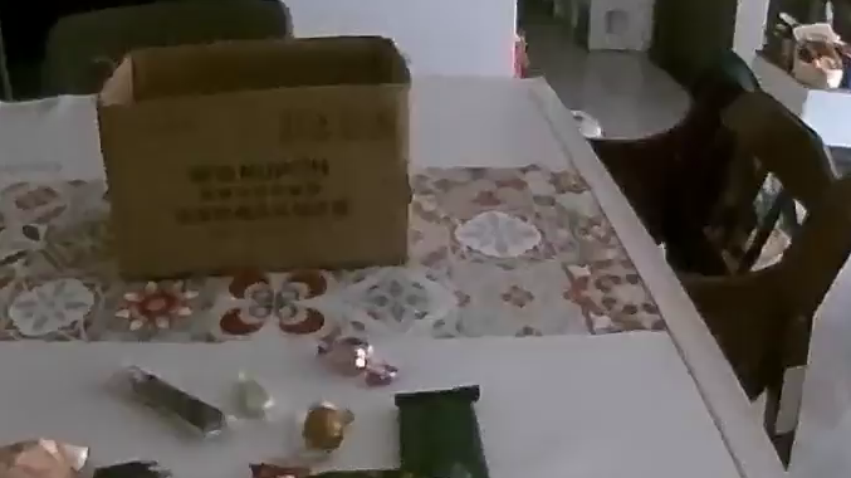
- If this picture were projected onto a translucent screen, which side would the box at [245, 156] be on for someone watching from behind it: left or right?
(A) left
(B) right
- B
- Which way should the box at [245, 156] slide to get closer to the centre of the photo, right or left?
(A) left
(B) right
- B
